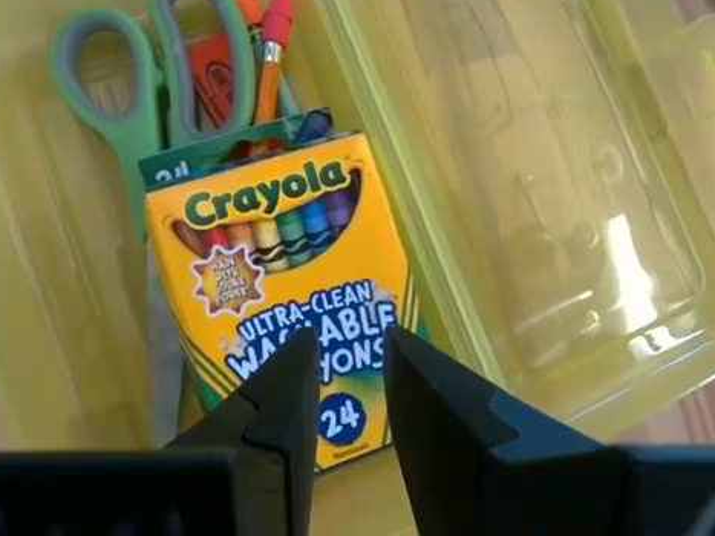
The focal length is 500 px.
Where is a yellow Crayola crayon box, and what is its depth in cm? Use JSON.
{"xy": [282, 259], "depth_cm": 15.4}
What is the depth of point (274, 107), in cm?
18.9
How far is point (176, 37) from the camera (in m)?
0.183
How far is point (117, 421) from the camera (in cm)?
18.2
